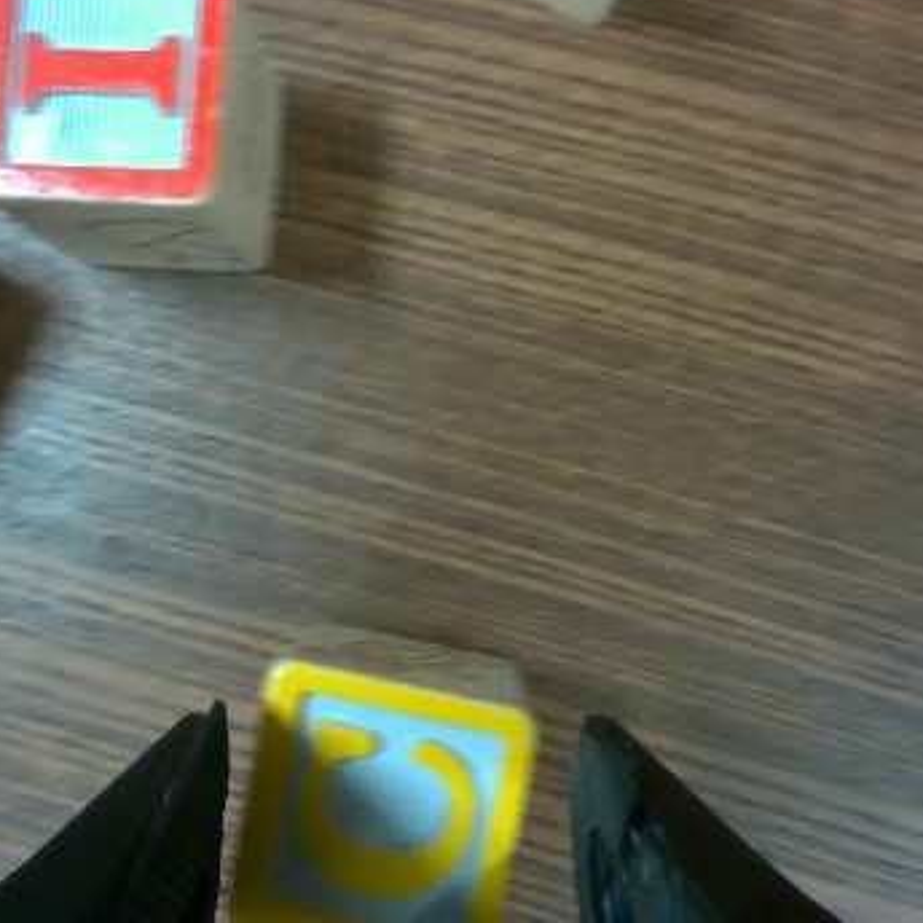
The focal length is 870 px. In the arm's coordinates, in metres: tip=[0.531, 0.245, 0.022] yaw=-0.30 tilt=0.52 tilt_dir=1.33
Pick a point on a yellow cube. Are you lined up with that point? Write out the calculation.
Yellow cube: pixel (393, 774)
Where the gripper would land: (397, 756)
Error right in the picture ≈ 0.000 m
Error up in the picture ≈ -0.001 m
Picture right, in the arm's axes = (cos(yaw), sin(yaw)) = (cos(-0.30), sin(-0.30)) = (0.955, -0.296)
Picture up, in the arm's axes = (-sin(yaw), cos(yaw)) = (0.296, 0.955)
Move = error right × picture right + error up × picture up = 0.000 × (0.955, -0.296) + (-0.001) × (0.296, 0.955) = (0.000, -0.001) m
New position = tip + move = (0.531, 0.245) + (0.000, -0.001) = (0.531, 0.244) m
Distance to move = √(0.000² + (-0.001)²) = 0.001 m
Lined up (within 0.02 m)? 0.001 < 0.02, so yes
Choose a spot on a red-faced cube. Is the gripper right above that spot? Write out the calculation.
Red-faced cube: pixel (124, 154)
Where the gripper would land: (397, 756)
Error right in the picture ≈ -0.031 m
Error up in the picture ≈ 0.067 m
Picture right, in the arm's axes = (cos(yaw), sin(yaw)) = (cos(-0.30), sin(-0.30)) = (0.955, -0.296)
Picture up, in the arm's axes = (-sin(yaw), cos(yaw)) = (0.296, 0.955)
Move = error right × picture right + error up × picture up = -0.031 × (0.955, -0.296) + 0.067 × (0.296, 0.955) = (-0.010, 0.073) m
New position = tip + move = (0.531, 0.245) + (-0.010, 0.073) = (0.521, 0.318) m
Distance to move = √((-0.010)² + 0.073²) = 0.074 m
Lined up (within 0.02 m)? 0.074 ≥ 0.02, so no
